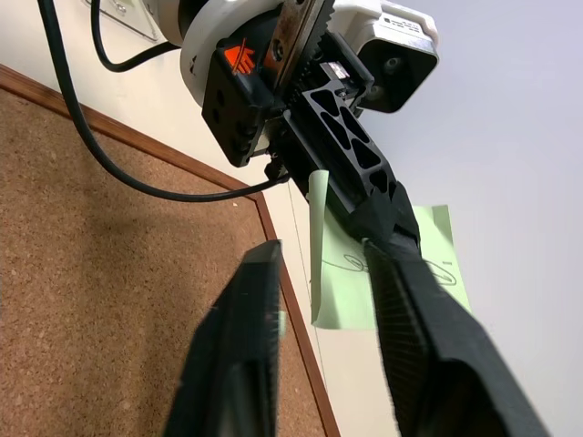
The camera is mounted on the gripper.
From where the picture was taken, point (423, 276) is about 7.2 cm away.
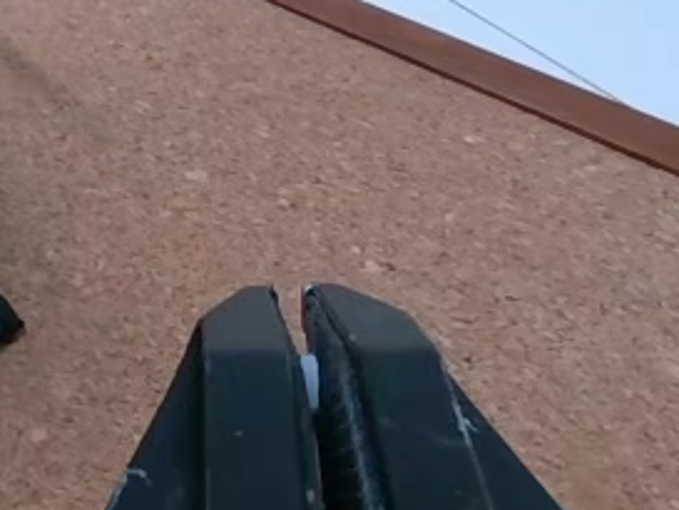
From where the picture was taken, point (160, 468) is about 6.9 cm away.
